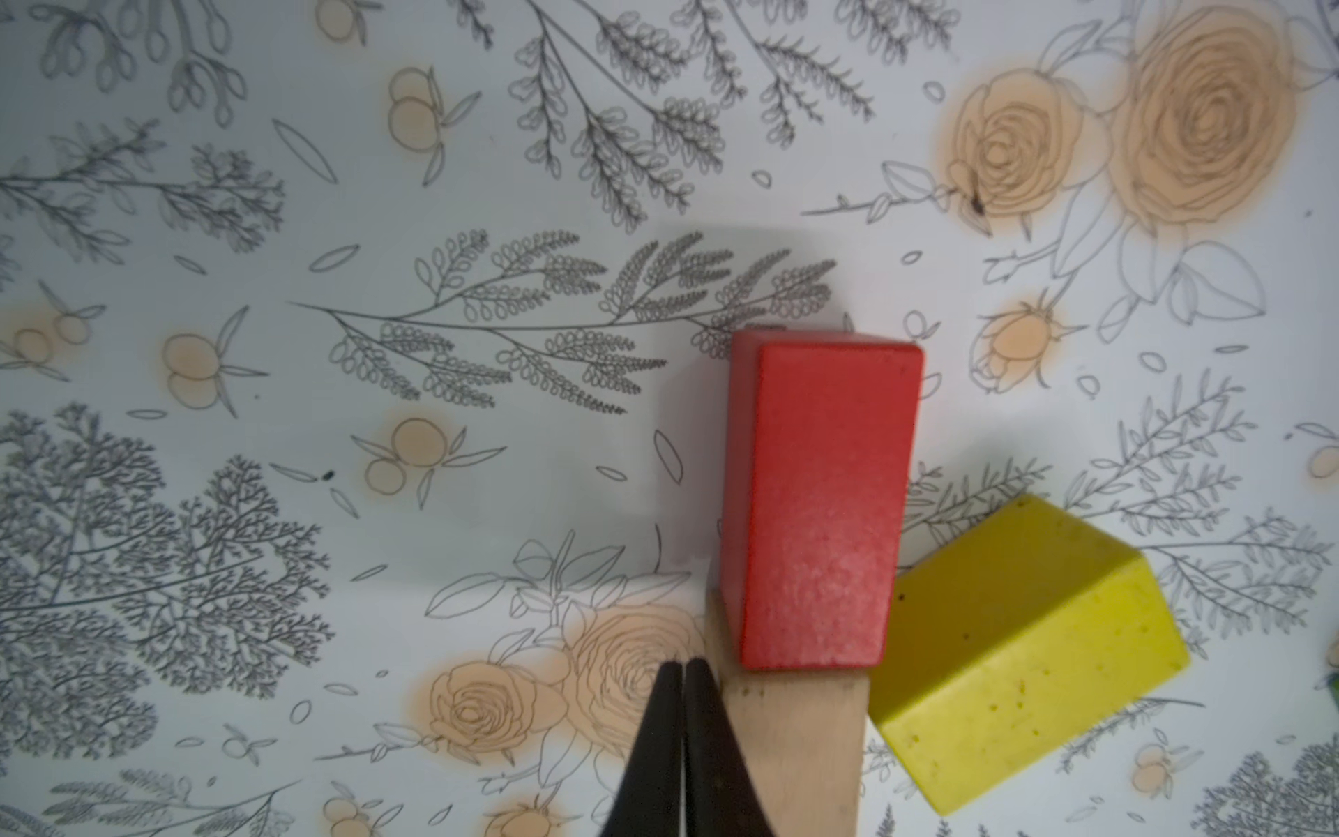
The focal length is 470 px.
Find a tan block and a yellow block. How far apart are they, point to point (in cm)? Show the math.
Tan block: at (797, 713), depth ≈ 9.1 cm
Yellow block: at (1034, 635), depth ≈ 9.0 cm
Difference across the image ≈ 4.8 cm
Depth difference = 9.1 - 9.0 = 0.1 cm
Distance = √(difference across the image² + depth difference²) = √(4.8² + 0.1²) = 4.8 cm
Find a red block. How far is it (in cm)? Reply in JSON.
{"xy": [825, 390], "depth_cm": 7.8}
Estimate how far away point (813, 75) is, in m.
0.093
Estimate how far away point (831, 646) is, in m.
0.088
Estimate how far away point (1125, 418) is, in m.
0.113
